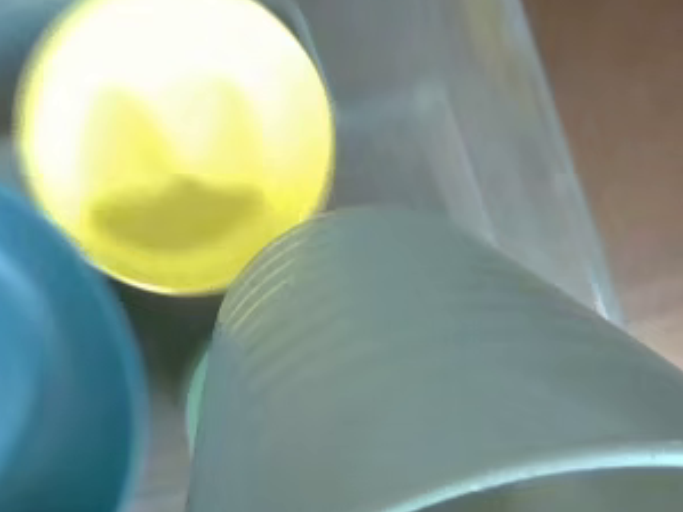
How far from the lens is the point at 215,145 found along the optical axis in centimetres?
30.5

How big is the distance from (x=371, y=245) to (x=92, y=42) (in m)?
0.203

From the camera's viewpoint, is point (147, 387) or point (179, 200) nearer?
point (179, 200)

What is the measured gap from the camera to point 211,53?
296 millimetres

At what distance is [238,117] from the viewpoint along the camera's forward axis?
30.6 centimetres

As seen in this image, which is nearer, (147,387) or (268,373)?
(268,373)

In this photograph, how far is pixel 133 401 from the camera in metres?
0.267

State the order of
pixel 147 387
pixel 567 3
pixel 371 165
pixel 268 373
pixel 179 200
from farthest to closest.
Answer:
pixel 567 3, pixel 371 165, pixel 147 387, pixel 179 200, pixel 268 373

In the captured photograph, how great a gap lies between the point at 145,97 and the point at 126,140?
19 millimetres

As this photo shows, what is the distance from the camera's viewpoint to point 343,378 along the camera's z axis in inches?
3.27

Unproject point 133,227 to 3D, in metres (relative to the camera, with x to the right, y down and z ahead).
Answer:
(-0.085, -0.012, 0.295)

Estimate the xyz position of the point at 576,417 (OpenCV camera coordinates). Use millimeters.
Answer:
(21, 15, 71)

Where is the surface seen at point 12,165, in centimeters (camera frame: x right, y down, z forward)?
(-14.8, -4.1, 31.6)

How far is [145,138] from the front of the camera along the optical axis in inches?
11.65

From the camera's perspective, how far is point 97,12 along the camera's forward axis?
270 mm

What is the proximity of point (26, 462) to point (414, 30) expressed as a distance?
0.275 meters

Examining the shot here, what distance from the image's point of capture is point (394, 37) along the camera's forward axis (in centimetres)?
38.2

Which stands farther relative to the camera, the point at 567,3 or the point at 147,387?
the point at 567,3

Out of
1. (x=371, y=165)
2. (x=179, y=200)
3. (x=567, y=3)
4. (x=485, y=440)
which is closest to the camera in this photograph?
(x=485, y=440)

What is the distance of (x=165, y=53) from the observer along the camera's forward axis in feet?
0.956

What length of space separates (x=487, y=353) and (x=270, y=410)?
2.4 centimetres

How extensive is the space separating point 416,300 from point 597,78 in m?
0.360

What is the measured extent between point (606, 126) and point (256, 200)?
209 millimetres
